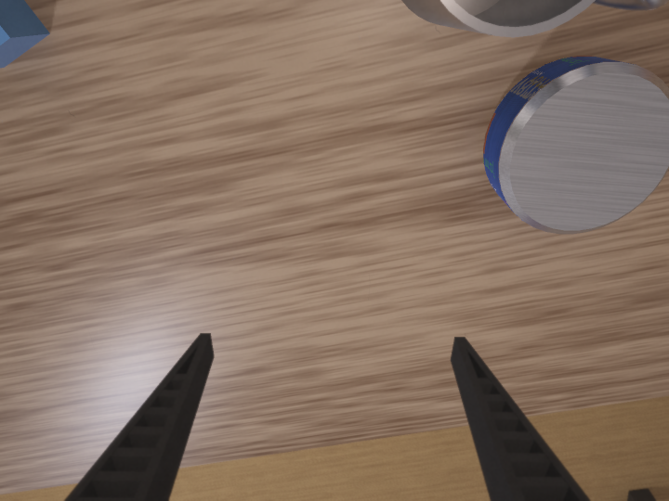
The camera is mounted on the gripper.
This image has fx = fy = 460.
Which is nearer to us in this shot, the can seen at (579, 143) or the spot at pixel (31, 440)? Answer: the can seen at (579, 143)
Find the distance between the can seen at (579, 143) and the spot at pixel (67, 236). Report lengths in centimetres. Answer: 28.5 cm
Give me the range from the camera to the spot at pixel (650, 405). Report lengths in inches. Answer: 53.5 in
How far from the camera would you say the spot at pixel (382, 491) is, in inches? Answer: 60.8 in
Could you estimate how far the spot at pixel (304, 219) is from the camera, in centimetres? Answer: 27.0 cm
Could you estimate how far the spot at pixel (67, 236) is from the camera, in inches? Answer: 10.8 in
